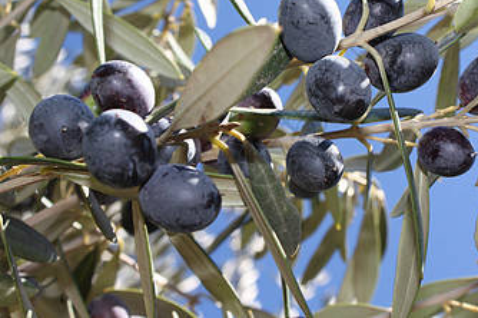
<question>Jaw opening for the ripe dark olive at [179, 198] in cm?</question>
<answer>1.6 cm</answer>
